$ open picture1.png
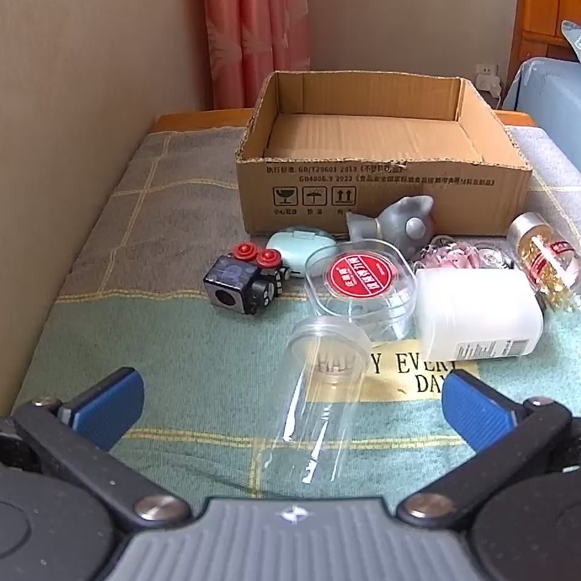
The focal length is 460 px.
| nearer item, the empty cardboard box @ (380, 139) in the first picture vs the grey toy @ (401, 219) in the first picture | the grey toy |
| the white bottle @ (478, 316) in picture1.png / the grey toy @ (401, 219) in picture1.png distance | 10 centimeters |
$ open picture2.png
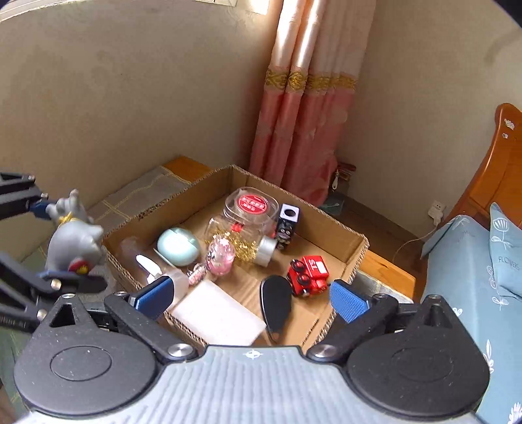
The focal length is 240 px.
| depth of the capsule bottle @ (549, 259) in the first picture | 32 centimeters |
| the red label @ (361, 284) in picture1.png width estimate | 5 centimeters |
